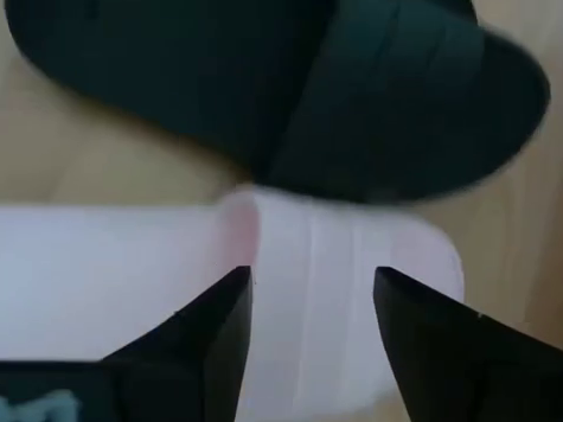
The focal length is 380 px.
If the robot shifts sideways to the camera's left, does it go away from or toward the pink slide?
Toward.
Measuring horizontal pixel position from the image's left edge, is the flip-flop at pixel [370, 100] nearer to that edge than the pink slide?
No.
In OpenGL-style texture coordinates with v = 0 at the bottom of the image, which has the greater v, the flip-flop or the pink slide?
The flip-flop.
